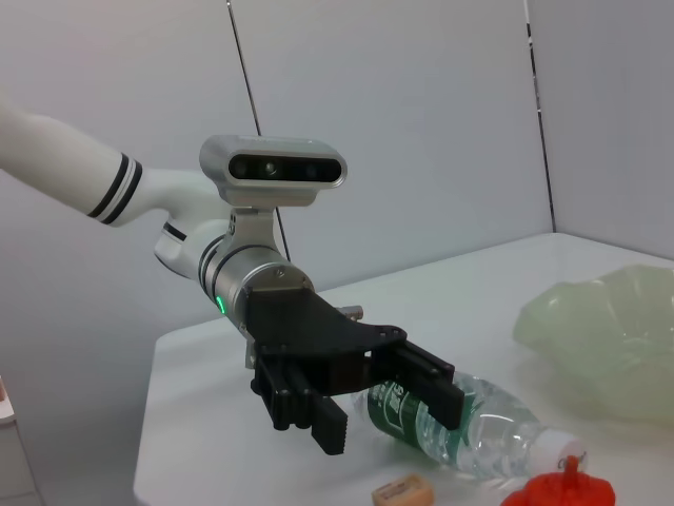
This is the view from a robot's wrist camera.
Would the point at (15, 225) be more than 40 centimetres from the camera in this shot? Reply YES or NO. YES
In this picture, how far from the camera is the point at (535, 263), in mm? around 832 millimetres
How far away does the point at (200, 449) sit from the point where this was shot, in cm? around 51.9 centimetres
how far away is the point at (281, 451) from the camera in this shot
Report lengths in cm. around 49.0 centimetres
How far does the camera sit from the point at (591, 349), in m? around 0.518 metres
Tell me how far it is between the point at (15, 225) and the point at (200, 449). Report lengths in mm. around 454 millimetres
